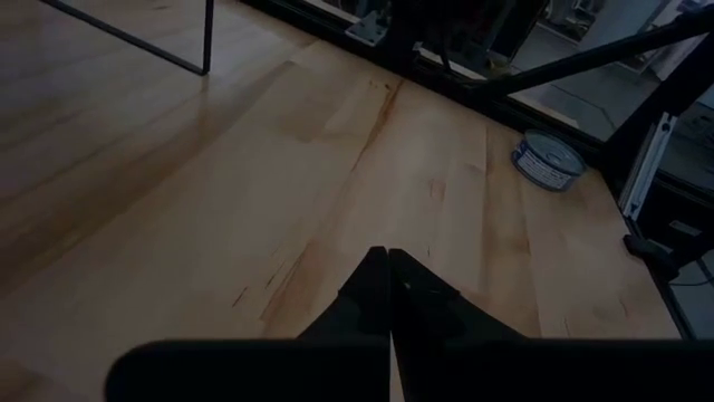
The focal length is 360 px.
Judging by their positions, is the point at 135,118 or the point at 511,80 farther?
the point at 511,80

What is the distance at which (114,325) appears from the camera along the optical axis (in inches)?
6.88

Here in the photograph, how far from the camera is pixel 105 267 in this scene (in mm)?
193

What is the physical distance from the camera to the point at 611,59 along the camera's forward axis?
463 millimetres

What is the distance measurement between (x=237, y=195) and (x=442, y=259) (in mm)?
164

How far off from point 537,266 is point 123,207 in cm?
32.6

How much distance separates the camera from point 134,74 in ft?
1.064

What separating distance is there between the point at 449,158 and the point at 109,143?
0.320 m

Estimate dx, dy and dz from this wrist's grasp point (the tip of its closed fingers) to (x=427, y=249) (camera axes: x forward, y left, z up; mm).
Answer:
(181, -45, -17)

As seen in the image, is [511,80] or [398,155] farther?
[511,80]

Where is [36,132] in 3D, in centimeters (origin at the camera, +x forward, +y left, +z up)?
(24.1, 21.8, 4.8)

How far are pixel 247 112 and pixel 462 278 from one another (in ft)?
0.799

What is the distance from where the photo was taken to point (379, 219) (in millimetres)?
296

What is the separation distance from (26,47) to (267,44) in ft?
0.789

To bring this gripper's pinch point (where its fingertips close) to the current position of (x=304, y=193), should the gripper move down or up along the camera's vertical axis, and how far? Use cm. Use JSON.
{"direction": "up", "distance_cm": 2.7}

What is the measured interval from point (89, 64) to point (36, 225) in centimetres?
18.7

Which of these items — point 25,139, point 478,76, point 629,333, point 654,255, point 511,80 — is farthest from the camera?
point 478,76

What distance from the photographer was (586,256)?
1.189ft

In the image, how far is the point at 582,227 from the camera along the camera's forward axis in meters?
0.403

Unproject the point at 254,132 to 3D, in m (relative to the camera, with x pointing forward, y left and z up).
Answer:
(0.323, 0.094, 0.064)

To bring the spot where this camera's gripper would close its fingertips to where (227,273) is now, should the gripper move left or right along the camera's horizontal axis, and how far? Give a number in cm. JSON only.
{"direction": "left", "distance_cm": 8.9}

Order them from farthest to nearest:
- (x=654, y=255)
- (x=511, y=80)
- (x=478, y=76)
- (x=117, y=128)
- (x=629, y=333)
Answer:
1. (x=478, y=76)
2. (x=511, y=80)
3. (x=654, y=255)
4. (x=629, y=333)
5. (x=117, y=128)

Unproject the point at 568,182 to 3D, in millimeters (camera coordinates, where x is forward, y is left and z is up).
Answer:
(435, -253, 26)

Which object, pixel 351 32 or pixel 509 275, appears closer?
pixel 509 275

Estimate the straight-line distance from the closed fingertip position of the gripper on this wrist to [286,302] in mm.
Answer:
125

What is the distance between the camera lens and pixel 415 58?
54.0 centimetres

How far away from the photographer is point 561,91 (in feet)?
12.657
